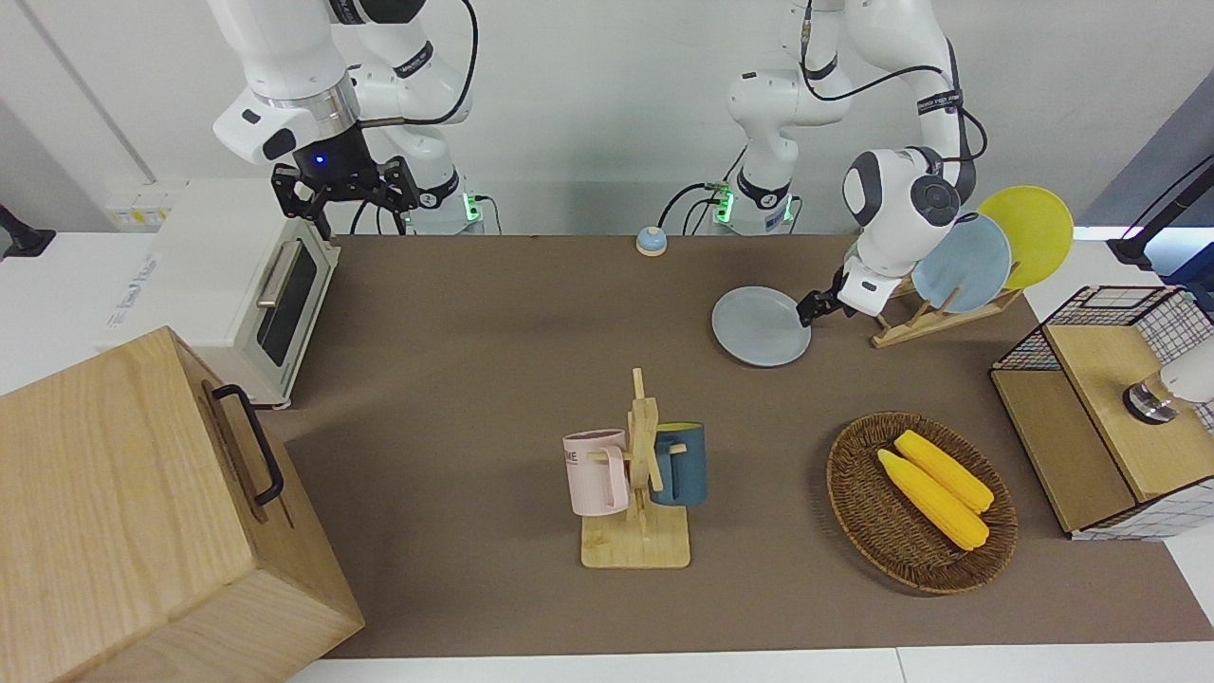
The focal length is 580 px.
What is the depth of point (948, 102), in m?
0.83
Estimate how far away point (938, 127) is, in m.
0.85
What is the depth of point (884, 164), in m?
0.82
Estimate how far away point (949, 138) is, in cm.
84.1
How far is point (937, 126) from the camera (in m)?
0.85
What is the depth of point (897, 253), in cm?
81.0
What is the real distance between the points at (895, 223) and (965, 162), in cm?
16.1
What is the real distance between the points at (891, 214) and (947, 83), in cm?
22.3
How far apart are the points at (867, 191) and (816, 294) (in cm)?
20.0
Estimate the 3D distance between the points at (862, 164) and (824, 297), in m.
0.23
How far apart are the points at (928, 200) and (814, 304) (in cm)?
25.8
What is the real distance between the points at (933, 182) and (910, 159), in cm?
7.7
